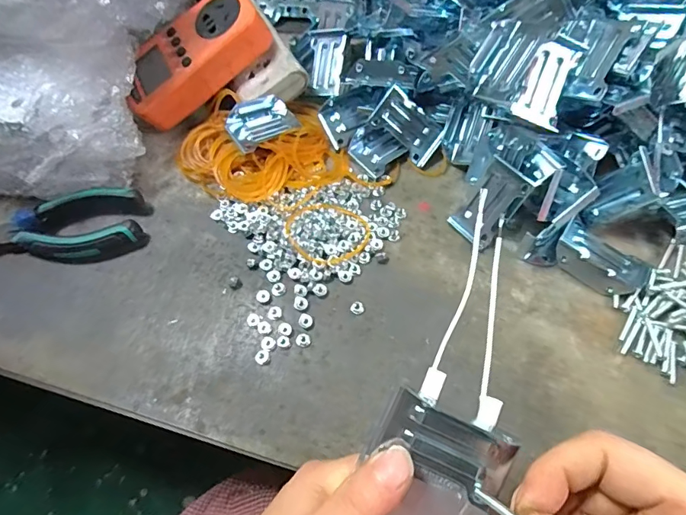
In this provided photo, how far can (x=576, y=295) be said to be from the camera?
12.05 inches

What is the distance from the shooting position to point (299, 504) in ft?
0.632

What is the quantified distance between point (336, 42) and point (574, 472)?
369 mm

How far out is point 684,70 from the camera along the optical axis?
0.315m

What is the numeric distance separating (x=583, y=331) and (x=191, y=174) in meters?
0.313

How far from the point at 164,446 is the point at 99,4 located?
94.7cm

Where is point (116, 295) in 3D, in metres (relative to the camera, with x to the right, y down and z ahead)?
(-0.163, 0.028, 0.320)

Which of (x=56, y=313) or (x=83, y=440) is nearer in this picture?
(x=56, y=313)

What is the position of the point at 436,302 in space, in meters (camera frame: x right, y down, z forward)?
(0.064, 0.031, 0.305)

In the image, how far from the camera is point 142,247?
13.18 inches

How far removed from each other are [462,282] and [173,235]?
0.219 metres

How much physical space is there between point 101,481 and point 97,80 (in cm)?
95.0

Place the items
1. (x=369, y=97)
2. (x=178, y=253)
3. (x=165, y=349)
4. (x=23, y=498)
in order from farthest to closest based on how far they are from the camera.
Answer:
(x=23, y=498) → (x=369, y=97) → (x=178, y=253) → (x=165, y=349)

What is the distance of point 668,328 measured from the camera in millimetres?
286

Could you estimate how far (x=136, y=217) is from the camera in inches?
13.50

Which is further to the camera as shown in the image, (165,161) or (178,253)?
(165,161)

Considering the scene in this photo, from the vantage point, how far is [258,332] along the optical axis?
300 mm

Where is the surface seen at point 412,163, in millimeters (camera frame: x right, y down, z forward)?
(57, -77, 362)

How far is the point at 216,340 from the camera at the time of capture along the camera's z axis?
0.300 metres

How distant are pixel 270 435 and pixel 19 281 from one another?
0.221 meters

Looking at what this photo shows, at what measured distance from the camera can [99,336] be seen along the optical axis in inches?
12.20

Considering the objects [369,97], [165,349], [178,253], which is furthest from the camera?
[369,97]
